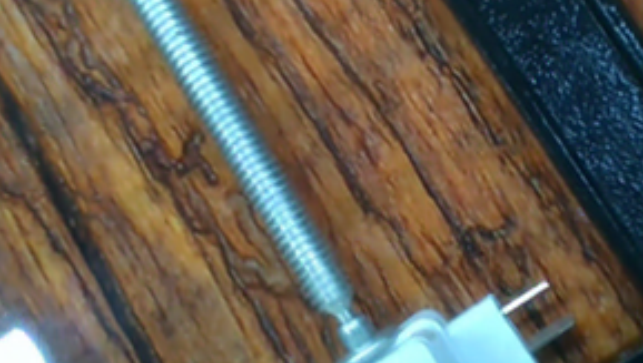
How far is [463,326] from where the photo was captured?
318mm

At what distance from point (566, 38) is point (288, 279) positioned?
4.85 inches

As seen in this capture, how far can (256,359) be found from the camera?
13.73 inches

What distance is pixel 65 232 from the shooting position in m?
0.360

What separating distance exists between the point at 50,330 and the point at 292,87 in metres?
0.120

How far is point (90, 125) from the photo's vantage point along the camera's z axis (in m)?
0.358

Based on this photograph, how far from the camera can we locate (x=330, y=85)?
341 mm

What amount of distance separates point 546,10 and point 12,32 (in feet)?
0.606

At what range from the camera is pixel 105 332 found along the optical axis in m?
0.359

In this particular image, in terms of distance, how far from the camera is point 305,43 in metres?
0.342

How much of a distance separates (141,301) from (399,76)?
0.387 ft

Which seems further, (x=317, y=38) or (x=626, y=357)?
(x=317, y=38)

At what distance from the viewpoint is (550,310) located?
32.9cm

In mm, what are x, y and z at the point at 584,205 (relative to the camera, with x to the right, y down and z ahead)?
(83, 8, 313)

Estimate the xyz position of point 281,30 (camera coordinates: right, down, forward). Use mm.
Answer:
(-14, -52, 343)

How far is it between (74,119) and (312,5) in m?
0.092

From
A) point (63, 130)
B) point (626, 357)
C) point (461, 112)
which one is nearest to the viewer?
point (626, 357)

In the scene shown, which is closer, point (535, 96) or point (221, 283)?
point (535, 96)

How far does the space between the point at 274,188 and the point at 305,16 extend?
62 mm

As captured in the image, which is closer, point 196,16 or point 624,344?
point 624,344

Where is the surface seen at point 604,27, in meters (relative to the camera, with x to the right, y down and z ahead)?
(0.089, -0.049, 0.310)

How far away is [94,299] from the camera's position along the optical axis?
0.359 metres

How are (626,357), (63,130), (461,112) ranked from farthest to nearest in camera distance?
1. (63,130)
2. (461,112)
3. (626,357)
